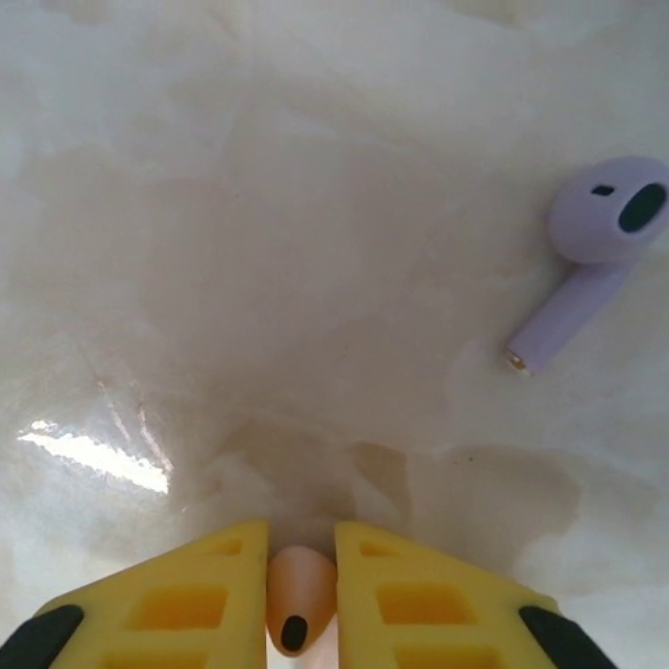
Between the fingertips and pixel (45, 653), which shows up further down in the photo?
Pixel (45, 653).
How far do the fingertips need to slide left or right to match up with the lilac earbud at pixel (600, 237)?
Right by 3.8 centimetres.
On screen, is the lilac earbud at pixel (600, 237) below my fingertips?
No.
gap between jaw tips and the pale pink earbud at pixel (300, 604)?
1.1 centimetres.
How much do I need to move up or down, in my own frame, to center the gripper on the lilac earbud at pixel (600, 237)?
Up by 5.4 centimetres.
